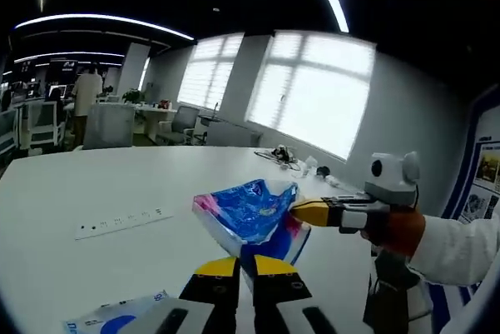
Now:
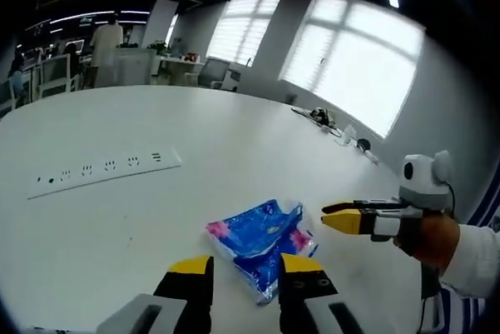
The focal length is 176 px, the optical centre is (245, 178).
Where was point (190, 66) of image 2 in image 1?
[163, 114]
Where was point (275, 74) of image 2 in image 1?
[241, 116]
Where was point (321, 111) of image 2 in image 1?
[282, 149]
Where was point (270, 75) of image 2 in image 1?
[237, 117]
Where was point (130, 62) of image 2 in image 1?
[113, 118]
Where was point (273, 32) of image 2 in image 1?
[237, 74]
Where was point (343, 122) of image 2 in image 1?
[304, 153]
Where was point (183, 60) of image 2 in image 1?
[157, 108]
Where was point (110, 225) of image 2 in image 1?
[143, 249]
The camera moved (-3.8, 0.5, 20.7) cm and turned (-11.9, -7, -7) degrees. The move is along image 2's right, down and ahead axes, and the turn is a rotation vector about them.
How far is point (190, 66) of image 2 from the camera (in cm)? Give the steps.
Same point in image 1: (163, 114)
Lens distortion: too large to triangulate
Depth ≈ 261.5 cm
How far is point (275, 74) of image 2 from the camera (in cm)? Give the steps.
Same point in image 1: (241, 116)
Lens distortion: too large to triangulate
Depth ≈ 233.6 cm
